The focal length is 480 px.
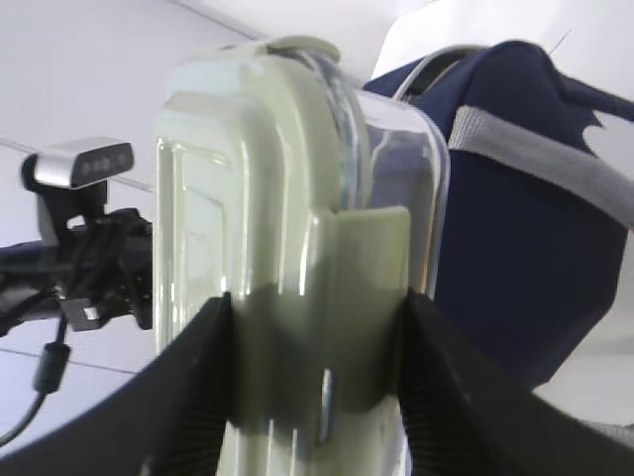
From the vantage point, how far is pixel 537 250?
213 millimetres

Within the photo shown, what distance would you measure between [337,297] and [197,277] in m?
0.058

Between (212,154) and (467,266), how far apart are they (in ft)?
0.434

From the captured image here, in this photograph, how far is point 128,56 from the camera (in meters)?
0.913

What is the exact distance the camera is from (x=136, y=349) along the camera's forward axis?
108.4cm

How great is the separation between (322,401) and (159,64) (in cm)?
94.7

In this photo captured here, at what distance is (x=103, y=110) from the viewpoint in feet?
3.037

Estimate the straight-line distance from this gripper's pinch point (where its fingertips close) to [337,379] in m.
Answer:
0.027

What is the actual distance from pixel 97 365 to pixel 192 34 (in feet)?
2.389

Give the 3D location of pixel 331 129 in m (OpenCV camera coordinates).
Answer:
(0.002, -0.017, 0.093)

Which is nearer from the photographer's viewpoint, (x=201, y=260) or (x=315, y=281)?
(x=315, y=281)

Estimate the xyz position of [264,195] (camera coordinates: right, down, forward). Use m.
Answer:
(-0.011, -0.005, 0.098)

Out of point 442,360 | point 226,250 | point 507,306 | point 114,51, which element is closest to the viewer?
point 442,360

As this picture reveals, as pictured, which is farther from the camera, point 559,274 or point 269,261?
point 559,274

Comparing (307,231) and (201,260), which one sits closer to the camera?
(307,231)

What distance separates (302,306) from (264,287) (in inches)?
0.45

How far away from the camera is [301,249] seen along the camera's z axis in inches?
3.60

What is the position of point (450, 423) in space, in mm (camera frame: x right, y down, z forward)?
(20, 31, 74)

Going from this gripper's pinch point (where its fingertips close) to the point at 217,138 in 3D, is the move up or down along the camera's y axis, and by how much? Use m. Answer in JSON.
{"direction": "up", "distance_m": 0.044}

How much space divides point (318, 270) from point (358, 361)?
0.021 meters

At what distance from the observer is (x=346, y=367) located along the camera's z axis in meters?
0.095

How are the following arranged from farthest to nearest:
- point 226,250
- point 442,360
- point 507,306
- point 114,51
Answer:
point 114,51 > point 507,306 > point 226,250 > point 442,360

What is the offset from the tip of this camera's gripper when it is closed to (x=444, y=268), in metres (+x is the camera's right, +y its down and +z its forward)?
(0.054, -0.005, 0.084)

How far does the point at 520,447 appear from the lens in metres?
0.060

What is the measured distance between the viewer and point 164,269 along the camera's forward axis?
15.4cm

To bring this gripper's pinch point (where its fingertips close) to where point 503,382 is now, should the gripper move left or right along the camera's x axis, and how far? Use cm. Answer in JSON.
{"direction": "right", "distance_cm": 3.1}

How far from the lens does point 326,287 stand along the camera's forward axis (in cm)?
9.0
